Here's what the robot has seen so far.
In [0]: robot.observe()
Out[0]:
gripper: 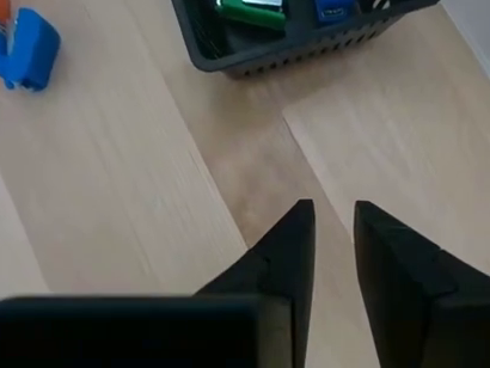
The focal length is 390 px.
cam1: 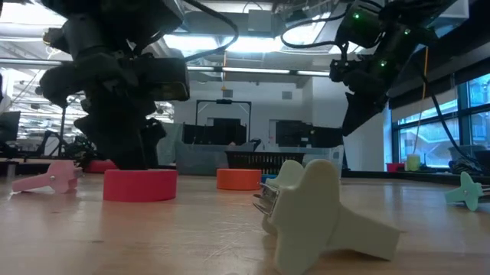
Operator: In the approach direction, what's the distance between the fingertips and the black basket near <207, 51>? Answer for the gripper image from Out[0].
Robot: 7.8 cm
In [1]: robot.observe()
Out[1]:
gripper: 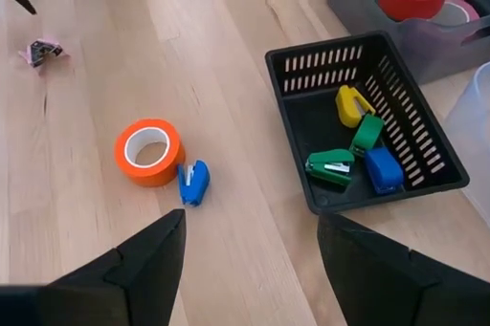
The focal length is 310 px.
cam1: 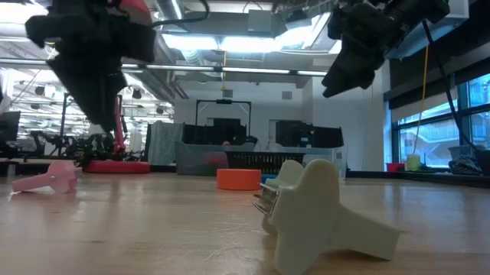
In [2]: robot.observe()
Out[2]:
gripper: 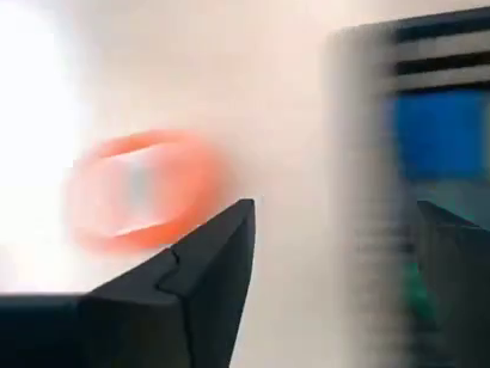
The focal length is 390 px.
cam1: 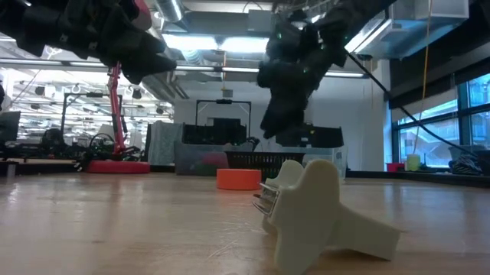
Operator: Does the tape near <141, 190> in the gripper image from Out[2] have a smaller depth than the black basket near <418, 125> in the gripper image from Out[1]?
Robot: Yes
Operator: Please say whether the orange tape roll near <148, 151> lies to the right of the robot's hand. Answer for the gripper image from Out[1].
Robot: No
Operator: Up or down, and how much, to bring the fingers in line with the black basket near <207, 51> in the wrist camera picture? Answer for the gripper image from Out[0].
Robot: Up 3.7 cm
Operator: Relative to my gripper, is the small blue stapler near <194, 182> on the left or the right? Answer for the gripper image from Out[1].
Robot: Left
